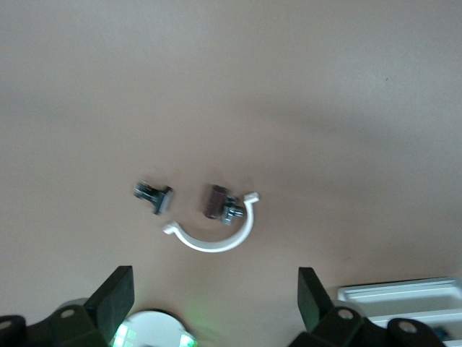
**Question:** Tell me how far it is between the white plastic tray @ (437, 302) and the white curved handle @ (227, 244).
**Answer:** 52.2 centimetres

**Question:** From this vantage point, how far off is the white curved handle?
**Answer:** 58.7 centimetres

